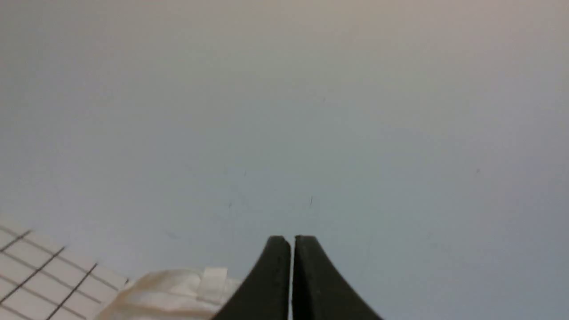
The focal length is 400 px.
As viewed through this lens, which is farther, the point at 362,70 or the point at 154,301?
the point at 362,70

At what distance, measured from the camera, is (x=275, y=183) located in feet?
1.78

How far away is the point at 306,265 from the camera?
96 mm

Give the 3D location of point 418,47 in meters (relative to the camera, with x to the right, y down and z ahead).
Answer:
(0.160, -0.143, 0.488)

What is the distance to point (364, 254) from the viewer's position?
1.905ft

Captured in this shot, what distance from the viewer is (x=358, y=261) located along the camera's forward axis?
58.3cm

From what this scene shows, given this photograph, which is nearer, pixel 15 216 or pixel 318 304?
pixel 318 304

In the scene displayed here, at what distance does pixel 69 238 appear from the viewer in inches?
21.31

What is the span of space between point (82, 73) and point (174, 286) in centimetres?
27.4

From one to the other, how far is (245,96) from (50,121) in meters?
0.24

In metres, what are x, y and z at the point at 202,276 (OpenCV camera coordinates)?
(-0.086, 0.115, 0.413)

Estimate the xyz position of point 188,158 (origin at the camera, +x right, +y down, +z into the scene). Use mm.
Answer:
(-127, -9, 519)

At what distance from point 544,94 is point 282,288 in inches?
21.92

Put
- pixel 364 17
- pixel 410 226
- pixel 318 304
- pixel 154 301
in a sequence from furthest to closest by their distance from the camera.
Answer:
1. pixel 410 226
2. pixel 364 17
3. pixel 154 301
4. pixel 318 304

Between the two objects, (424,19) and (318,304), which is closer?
(318,304)

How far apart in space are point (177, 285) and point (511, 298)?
19.92 inches

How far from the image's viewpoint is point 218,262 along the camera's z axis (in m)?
0.57

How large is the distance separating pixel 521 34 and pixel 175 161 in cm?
45.7

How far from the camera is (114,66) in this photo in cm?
47.8

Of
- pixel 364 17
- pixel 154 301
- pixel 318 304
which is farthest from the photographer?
pixel 364 17

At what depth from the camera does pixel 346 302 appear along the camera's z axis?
0.08 meters

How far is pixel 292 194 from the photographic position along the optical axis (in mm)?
548

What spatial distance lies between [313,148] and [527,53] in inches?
11.35
